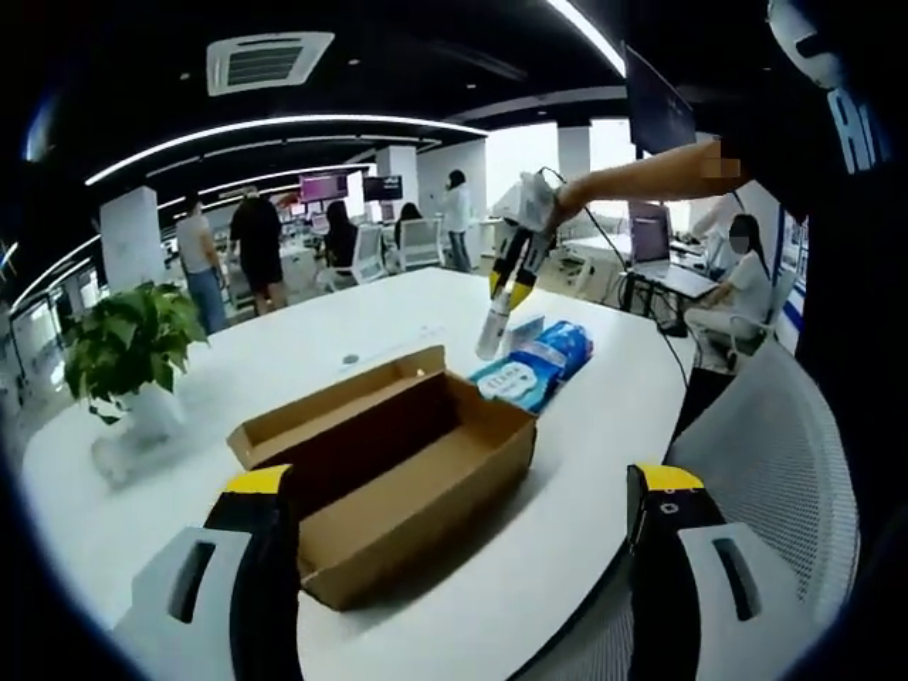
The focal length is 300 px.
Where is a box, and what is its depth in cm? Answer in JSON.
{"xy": [399, 453], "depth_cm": 37.9}
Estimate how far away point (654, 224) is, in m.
0.906
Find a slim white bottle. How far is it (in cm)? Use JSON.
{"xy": [493, 329], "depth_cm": 47.0}
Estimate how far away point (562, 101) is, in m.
3.382
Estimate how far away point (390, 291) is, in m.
1.096
